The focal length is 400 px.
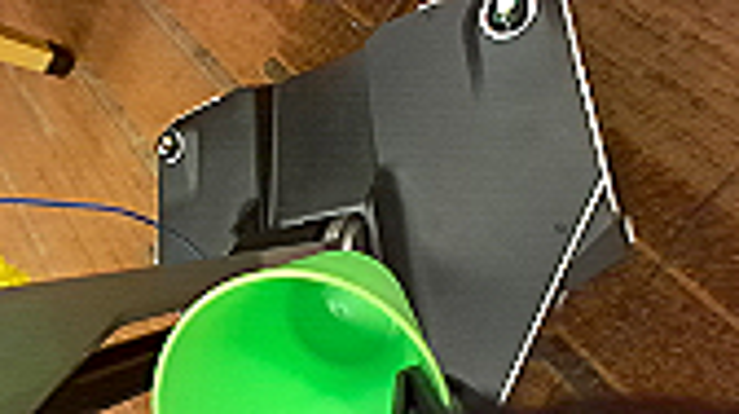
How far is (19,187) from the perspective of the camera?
4.942 ft

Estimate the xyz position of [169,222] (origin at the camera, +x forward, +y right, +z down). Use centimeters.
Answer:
(64.7, -32.4, 2.5)

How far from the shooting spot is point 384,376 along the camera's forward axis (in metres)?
0.173

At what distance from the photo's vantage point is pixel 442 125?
1.405ft

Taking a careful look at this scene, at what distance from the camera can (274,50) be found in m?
0.919

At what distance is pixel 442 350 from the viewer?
1.317 ft

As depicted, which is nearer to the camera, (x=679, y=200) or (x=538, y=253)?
(x=538, y=253)

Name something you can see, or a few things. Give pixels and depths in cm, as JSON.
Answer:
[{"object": "bright green bowl", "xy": [292, 354], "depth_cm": 17.5}]

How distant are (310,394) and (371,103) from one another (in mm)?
349

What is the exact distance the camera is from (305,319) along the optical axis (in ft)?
0.614

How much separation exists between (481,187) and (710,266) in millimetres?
391

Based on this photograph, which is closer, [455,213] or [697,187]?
[455,213]

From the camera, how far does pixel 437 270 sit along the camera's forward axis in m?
0.410

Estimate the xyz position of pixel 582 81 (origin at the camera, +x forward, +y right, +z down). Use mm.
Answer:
(376, 203, -119)

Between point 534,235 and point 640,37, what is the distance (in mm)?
430

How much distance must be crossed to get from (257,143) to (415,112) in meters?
0.267

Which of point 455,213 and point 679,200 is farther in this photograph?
point 679,200

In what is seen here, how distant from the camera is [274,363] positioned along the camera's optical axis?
166 millimetres
